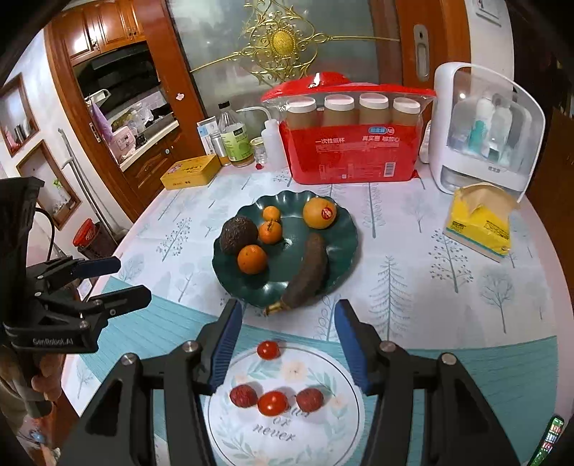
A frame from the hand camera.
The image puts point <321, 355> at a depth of 254 mm.
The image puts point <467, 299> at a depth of 245 mm.
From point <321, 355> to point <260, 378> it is 85 mm.
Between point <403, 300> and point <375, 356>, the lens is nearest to point <375, 356>.
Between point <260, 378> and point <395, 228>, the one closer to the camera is point <260, 378>.
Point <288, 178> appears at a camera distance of 513 mm.
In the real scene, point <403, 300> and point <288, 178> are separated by 376 mm, point to point.
